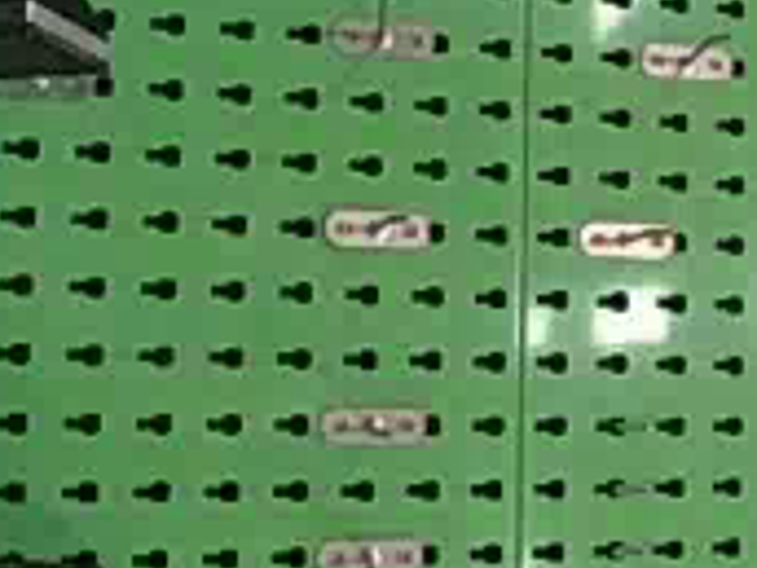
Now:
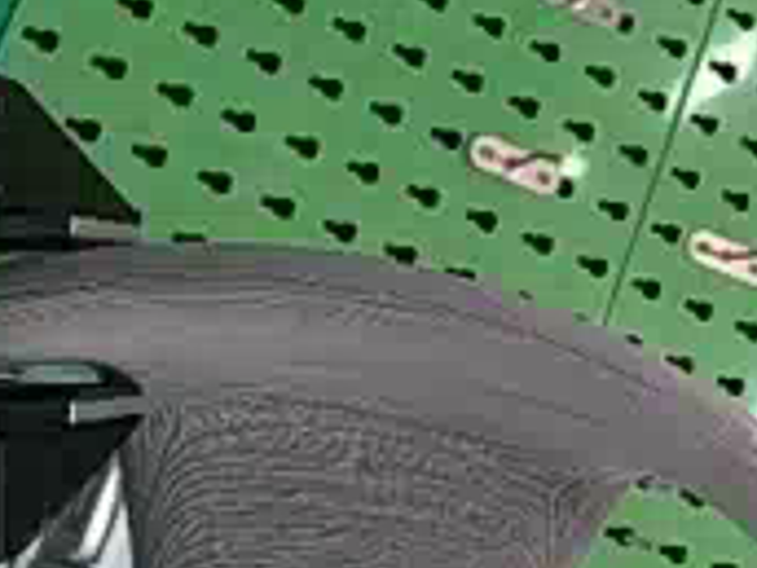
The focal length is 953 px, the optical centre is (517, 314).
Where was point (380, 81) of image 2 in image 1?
[214, 196]
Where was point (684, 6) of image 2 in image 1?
[494, 3]
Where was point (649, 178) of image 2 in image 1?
[518, 190]
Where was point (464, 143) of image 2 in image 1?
[318, 227]
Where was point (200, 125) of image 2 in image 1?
[51, 308]
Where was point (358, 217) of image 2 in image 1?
[240, 339]
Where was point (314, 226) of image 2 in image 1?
[199, 364]
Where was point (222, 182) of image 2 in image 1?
[96, 352]
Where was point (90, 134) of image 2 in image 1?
out of view
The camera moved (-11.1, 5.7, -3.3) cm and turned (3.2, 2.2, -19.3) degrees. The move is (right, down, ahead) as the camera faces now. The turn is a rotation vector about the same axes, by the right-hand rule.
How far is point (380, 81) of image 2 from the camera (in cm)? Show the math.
In image 1: (214, 196)
Lens distortion: small
With the camera's turn undone = (214, 196) rotated by (-3.2, -2.2, 19.3) degrees = (224, 148)
Shift in x = 224 - 380 = -156 px
Pixels from centre = 224 - 517 = -293 px
Depth = (focal length · move right - pixels from centre · move ahead) / shift = (953 · (-11.1) - (-293) · (-3.3)) / (-156) = (-10578.3 - 966.9) / (-156) = -11545.2 / (-156) = 74.0 cm
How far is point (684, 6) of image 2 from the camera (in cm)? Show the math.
In image 1: (494, 3)
Lens distortion: small
With the camera's turn undone = (494, 3) rotated by (-3.2, -2.2, 19.3) degrees = (552, 64)
Shift in x = 552 - 684 = -132 px
Pixels from centre = 552 - 517 = 35 px
Depth = (focal length · move right - pixels from centre · move ahead) / shift = (953 · (-11.1) - 35 · (-3.3)) / (-132) = (-10578.3 - (-115.5)) / (-132) = -10462.8 / (-132) = 79.3 cm
